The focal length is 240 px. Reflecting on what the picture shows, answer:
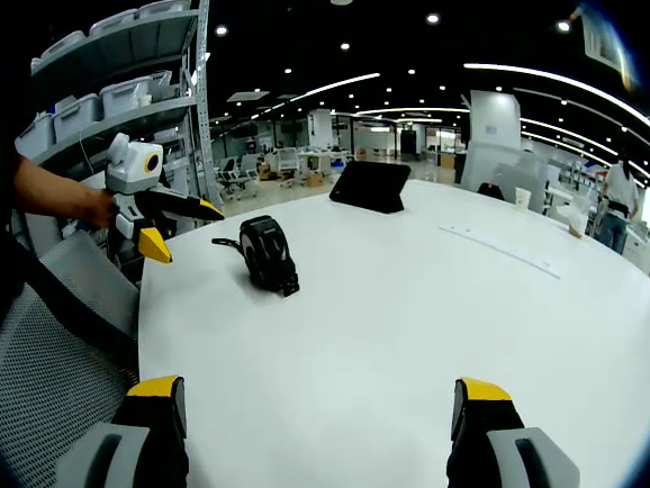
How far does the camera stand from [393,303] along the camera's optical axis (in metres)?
0.263

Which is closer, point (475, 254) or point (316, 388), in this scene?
point (316, 388)

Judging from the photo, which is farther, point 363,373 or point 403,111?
point 403,111

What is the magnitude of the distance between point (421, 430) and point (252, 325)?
19.6 cm

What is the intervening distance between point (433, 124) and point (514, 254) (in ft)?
19.386

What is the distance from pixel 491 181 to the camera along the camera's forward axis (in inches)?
36.58

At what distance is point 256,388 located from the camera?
0.548 ft

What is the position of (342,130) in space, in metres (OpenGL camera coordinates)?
(0.428, 2.752, -5.319)

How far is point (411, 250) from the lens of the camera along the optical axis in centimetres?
38.3

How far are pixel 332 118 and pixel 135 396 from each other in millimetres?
6107

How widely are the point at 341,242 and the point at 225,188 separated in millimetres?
4667

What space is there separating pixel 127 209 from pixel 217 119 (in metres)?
6.129

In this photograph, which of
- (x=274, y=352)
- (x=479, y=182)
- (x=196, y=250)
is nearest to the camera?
(x=274, y=352)

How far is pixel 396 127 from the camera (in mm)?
5110

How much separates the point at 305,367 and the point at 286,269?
0.134m

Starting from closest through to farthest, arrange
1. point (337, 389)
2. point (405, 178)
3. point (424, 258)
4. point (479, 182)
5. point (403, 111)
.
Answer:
1. point (337, 389)
2. point (424, 258)
3. point (405, 178)
4. point (479, 182)
5. point (403, 111)

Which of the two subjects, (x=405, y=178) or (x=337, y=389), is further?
(x=405, y=178)

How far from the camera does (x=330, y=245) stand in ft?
1.343

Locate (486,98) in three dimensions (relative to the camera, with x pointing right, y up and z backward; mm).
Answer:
(3219, 3004, -3288)

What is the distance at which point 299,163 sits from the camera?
4560mm

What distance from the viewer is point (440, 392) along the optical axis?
15.1 centimetres

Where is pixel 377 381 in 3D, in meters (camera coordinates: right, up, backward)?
(0.044, -0.113, -0.170)

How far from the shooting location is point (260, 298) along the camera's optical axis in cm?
28.4
